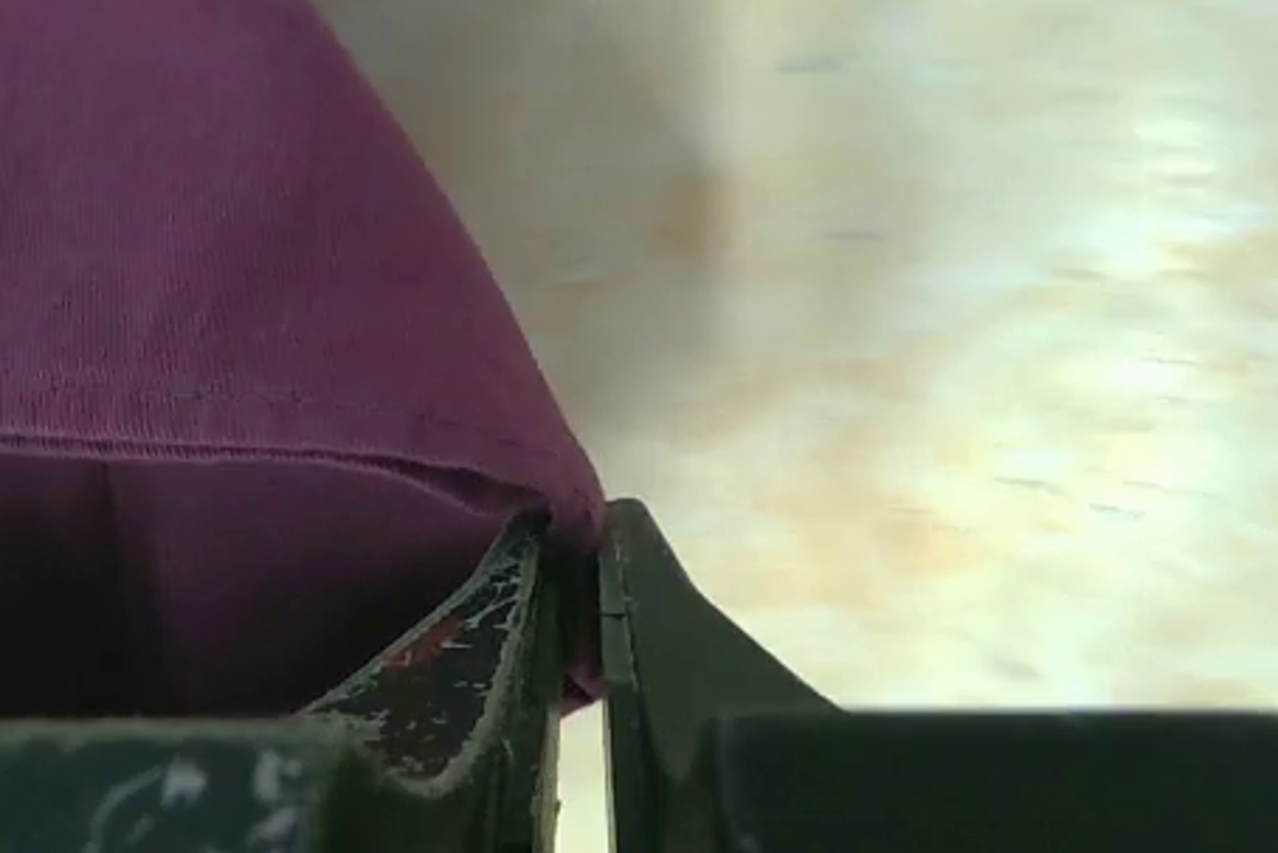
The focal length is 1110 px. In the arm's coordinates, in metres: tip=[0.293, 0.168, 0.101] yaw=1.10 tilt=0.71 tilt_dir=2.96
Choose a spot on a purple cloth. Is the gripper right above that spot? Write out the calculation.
Purple cloth: pixel (130, 392)
Where the gripper would land: (695, 384)
Offset right in the picture ≈ -0.039 m
Offset up in the picture ≈ 0.023 m
Picture right, in the arm's axes = (cos(yaw), sin(yaw)) = (cos(1.10), sin(1.10)) = (0.454, 0.891)
Picture up, in the arm's axes = (-sin(yaw), cos(yaw)) = (-0.891, 0.454)
Move = offset right · picture right + offset up · picture up = -0.039 · (0.454, 0.891) + 0.023 · (-0.891, 0.454) = (-0.038, -0.024) m
Goal = tip + move = (0.293, 0.168) + (-0.038, -0.024) = (0.255, 0.144) m
Length of the move = √((-0.038)² + (-0.024)²) = 0.045 m
Lined up (within 0.02 m)? 0.045 ≥ 0.02, so no
